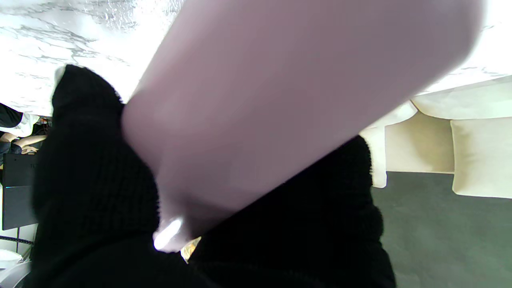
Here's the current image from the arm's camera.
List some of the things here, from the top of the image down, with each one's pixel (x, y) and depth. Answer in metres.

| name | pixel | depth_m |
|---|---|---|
| beige cushion | [491, 99] | 0.379 |
| beige sofa | [465, 132] | 0.415 |
| beige cushion | [375, 137] | 0.548 |
| beige cushion | [421, 143] | 0.474 |
| beige cushion | [483, 148] | 0.395 |

